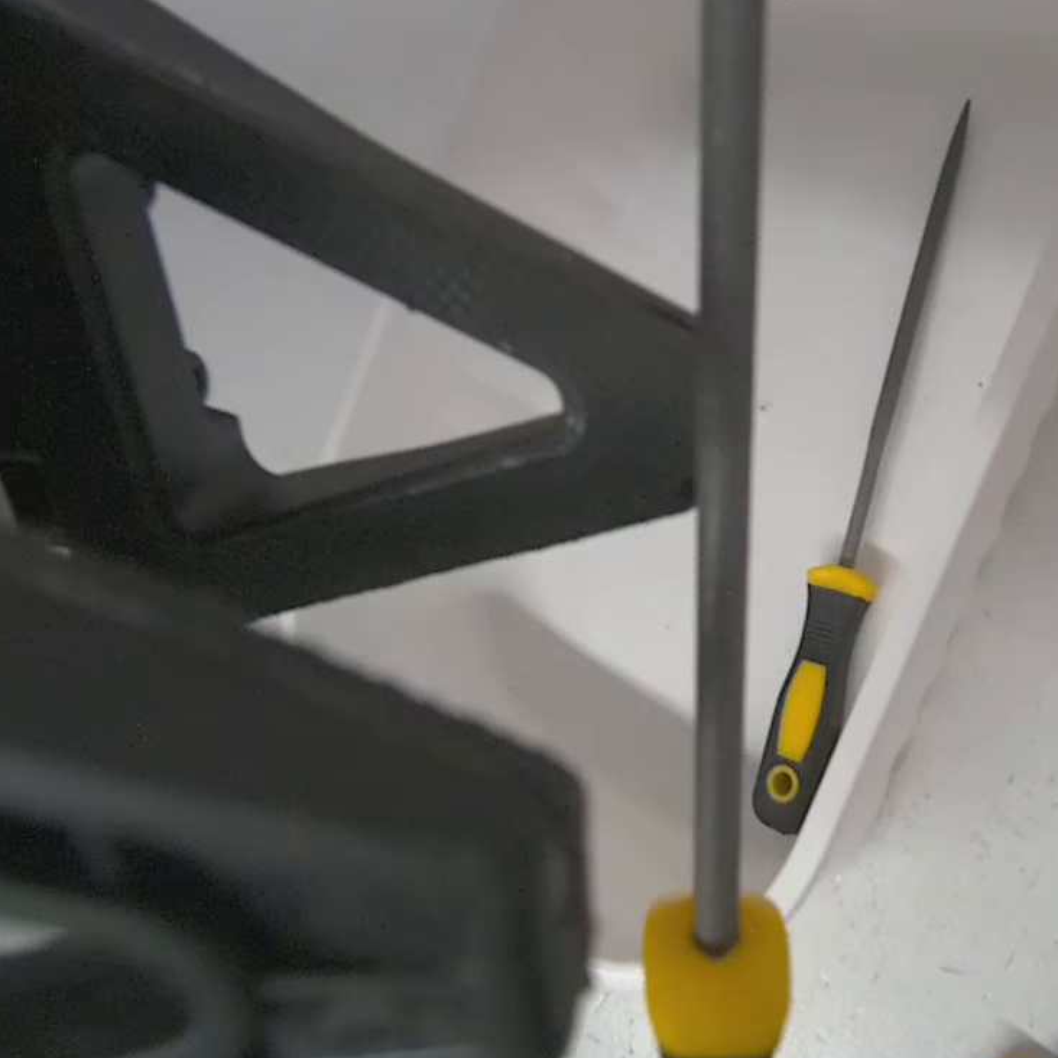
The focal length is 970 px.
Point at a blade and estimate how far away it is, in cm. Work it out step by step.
Pixel: (921, 278)
Edge pixels: (843, 565), (968, 101)
Size in pixels = sqrt((968 - 843)^2 + (565 - 101)^2) = 481 px
Actual size: about 11.3 cm
Distance from the camera = focal length * actual size / size in pixels = 970 * 11.3 / 481 = 22.8 cm
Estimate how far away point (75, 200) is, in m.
0.084
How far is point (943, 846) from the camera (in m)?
0.222
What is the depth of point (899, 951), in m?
0.223
